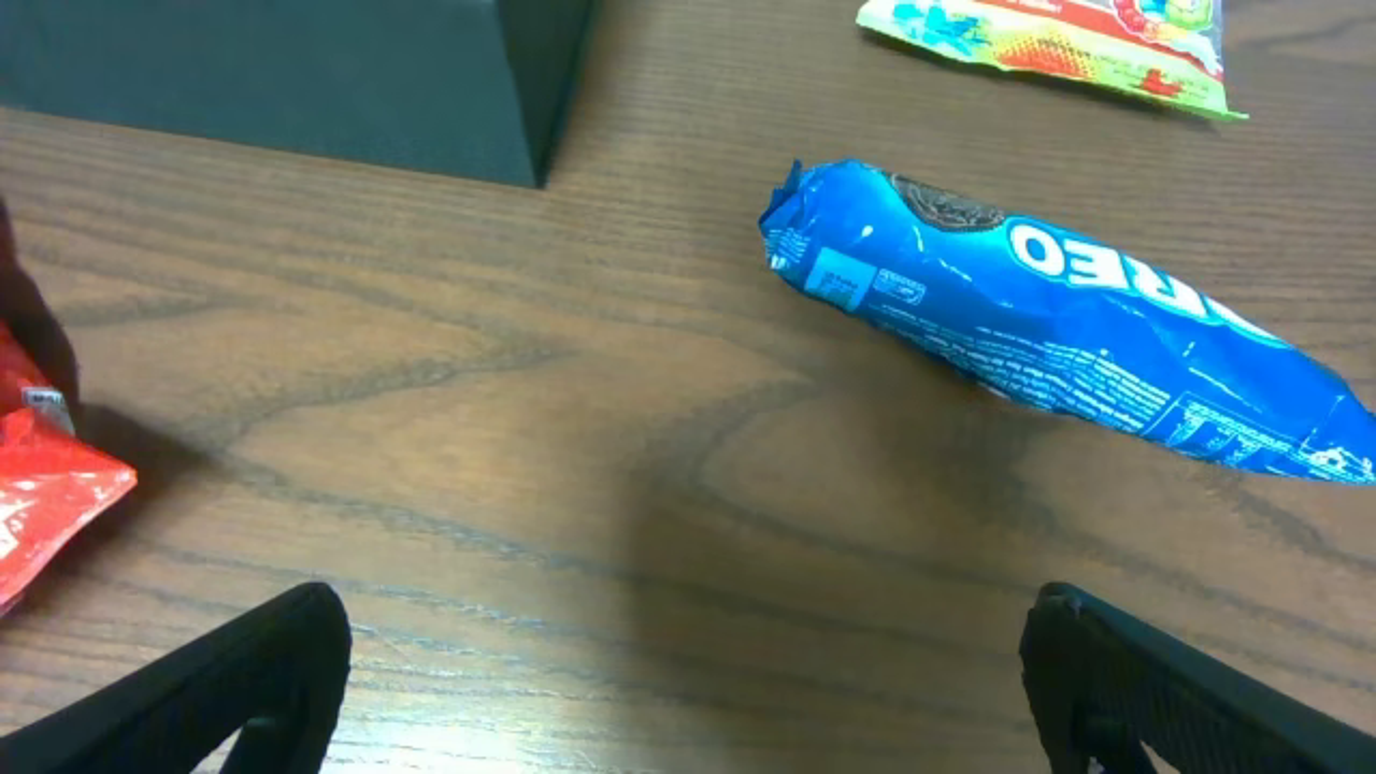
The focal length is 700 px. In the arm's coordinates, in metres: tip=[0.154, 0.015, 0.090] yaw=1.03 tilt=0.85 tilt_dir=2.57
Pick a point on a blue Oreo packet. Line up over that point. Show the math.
Blue Oreo packet: at (1071, 325)
Where the gripper would land: (667, 666)
Error right in the image ≈ 0.109 m
Error up in the image ≈ 0.086 m
Image right, in the arm's axes = (cos(yaw), sin(yaw)) = (cos(1.03), sin(1.03)) = (0.515, 0.857)
Image up, in the arm's axes = (-sin(yaw), cos(yaw)) = (-0.857, 0.515)
Move = error right × image right + error up × image up = 0.109 × (0.515, 0.857) + 0.086 × (-0.857, 0.515) = (-0.018, 0.138) m
New position = tip + move = (0.154, 0.015) + (-0.018, 0.138) = (0.136, 0.153) m
Distance to move = √((-0.018)² + 0.138²) = 0.139 m
Lined up already (within 0.02 m)? 0.139 ≥ 0.02, so no
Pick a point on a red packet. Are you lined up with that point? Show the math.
Red packet: at (65, 482)
Where the gripper would land: (667, 666)
Error right in the image ≈ -0.150 m
Error up in the image ≈ 0.038 m
Image right, in the arm's axes = (cos(yaw), sin(yaw)) = (cos(1.03), sin(1.03)) = (0.515, 0.857)
Image up, in the arm's axes = (-sin(yaw), cos(yaw)) = (-0.857, 0.515)
Move = error right × image right + error up × image up = -0.150 × (0.515, 0.857) + 0.038 × (-0.857, 0.515) = (-0.110, -0.109) m
New position = tip + move = (0.154, 0.015) + (-0.110, -0.109) = (0.044, -0.094) m
Distance to move = √((-0.110)² + (-0.109)²) = 0.155 m
Lined up (within 0.02 m)? 0.155 ≥ 0.02, so no
